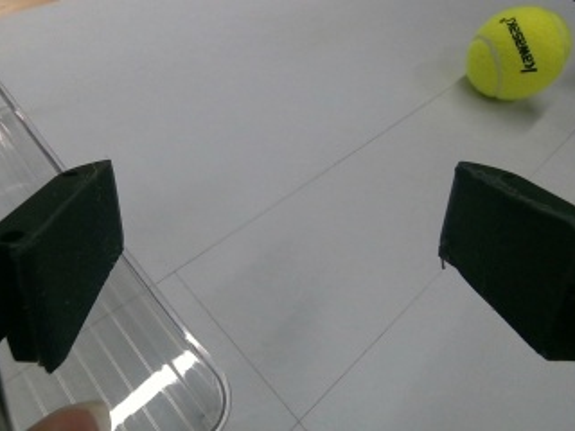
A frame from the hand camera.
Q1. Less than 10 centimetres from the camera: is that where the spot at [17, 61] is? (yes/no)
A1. no

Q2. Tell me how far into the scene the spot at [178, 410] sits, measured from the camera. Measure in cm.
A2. roughly 16 centimetres

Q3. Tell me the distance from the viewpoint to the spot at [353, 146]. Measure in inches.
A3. roughly 11 inches

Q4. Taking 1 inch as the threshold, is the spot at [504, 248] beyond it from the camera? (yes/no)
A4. yes

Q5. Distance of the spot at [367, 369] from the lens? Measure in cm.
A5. roughly 18 centimetres

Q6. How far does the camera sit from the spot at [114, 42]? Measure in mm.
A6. roughly 313 millimetres

